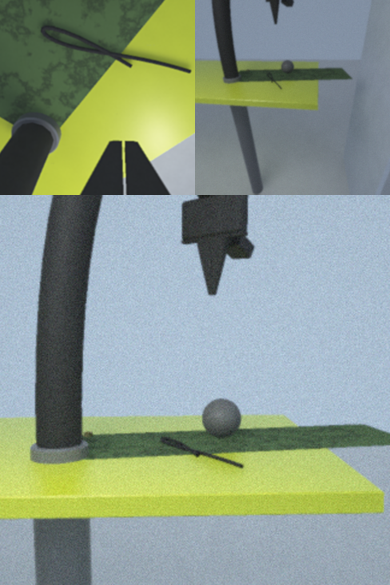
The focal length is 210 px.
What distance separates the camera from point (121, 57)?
329 millimetres

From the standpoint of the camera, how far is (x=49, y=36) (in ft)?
1.068

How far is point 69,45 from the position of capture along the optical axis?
1.078ft

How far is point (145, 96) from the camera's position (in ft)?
1.198

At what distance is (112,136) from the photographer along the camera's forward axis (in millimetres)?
412
